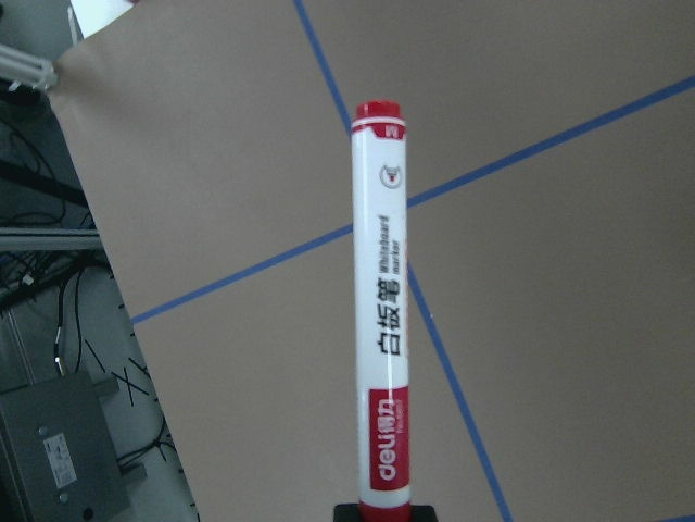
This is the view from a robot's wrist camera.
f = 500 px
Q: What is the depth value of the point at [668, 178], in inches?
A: Maybe 19.0 in.
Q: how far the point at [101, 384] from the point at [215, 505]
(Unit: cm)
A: Looks like 117.3 cm.
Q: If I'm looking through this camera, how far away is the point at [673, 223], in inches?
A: It's 19.0 in away.
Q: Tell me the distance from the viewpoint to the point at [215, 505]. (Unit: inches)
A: About 26.9 in from the camera.
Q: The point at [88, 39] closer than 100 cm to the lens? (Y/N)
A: Y
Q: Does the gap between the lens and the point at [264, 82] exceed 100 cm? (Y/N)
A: N
